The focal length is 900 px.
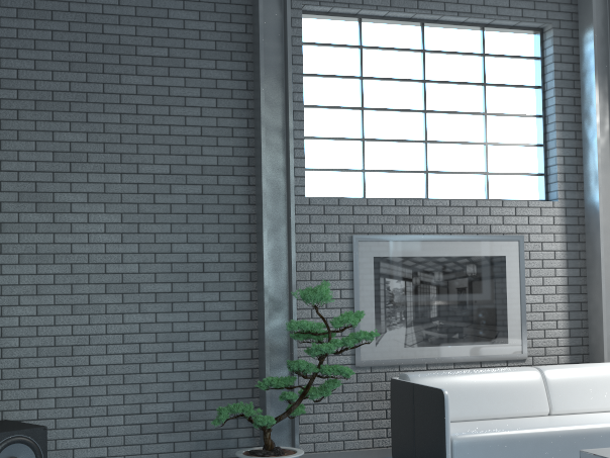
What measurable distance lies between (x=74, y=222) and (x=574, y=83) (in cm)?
428

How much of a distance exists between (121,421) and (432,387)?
223 cm

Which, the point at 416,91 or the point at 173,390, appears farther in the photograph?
the point at 416,91

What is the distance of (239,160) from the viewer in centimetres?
671

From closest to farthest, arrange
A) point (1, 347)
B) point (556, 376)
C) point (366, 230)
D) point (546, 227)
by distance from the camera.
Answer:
point (1, 347) → point (556, 376) → point (366, 230) → point (546, 227)

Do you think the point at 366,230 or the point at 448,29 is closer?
the point at 366,230

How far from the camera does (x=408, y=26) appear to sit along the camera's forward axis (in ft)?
24.4

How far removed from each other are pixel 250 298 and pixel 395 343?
1.20 meters

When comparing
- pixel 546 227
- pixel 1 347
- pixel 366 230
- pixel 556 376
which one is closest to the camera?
pixel 1 347

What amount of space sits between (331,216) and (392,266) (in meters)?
0.62

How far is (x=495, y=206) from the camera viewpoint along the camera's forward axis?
732 centimetres

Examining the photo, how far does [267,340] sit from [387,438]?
1.34 m

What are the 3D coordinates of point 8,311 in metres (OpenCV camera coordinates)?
(-2.05, 0.57, 6.14)

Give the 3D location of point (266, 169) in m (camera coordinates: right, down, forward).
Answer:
(-0.28, -0.43, 6.54)

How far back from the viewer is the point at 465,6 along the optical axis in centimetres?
737

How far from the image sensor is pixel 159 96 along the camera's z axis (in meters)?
6.57

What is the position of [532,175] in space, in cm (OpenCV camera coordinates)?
(194, -45, 766)

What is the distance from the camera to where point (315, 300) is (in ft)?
17.8

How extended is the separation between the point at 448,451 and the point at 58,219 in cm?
310

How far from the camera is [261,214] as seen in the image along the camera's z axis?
6464mm

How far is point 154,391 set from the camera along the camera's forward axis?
6390mm

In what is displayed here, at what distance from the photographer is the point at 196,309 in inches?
257
